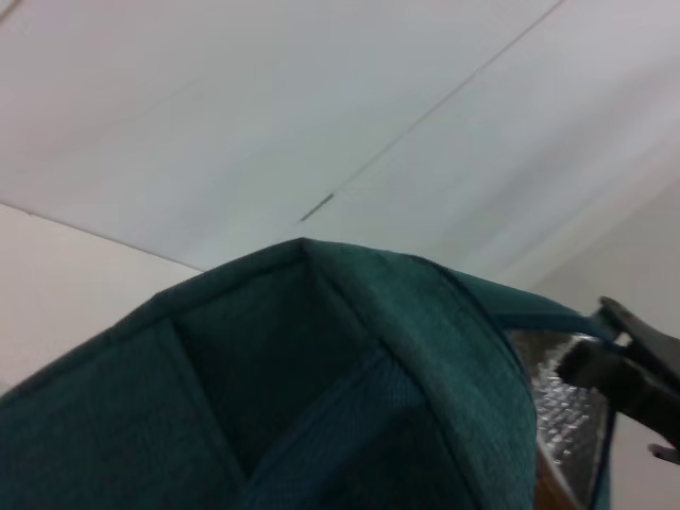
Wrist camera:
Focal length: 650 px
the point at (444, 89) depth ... 60.5 centimeters
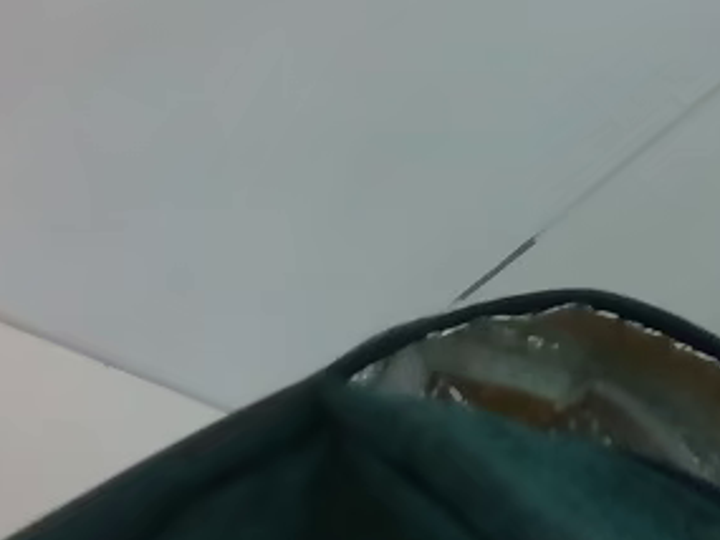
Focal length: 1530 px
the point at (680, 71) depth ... 61.4 centimeters
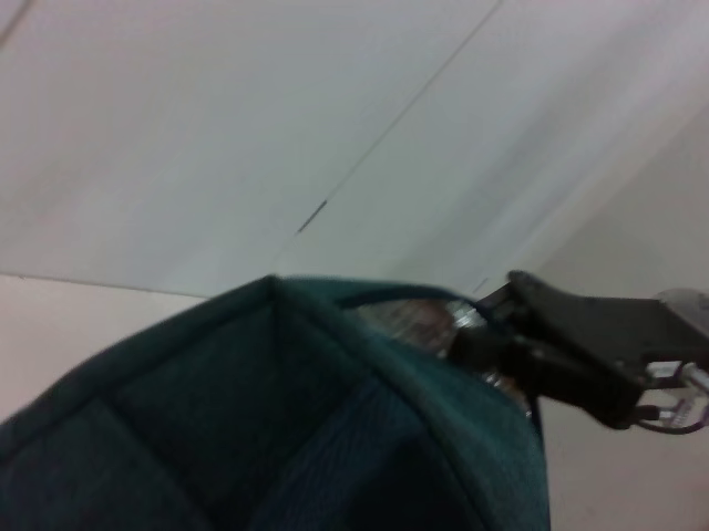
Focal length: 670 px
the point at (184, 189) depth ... 51.0 centimeters
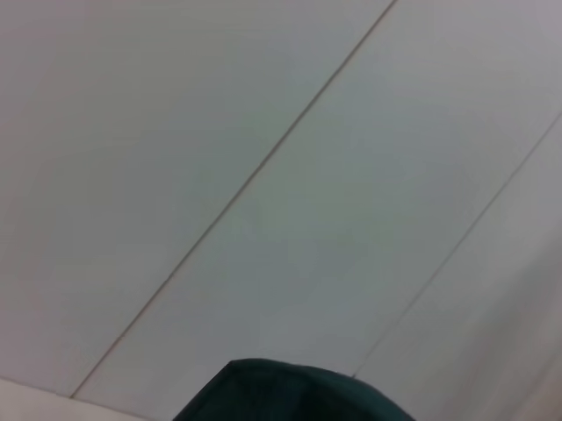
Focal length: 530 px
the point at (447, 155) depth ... 64.8 centimeters
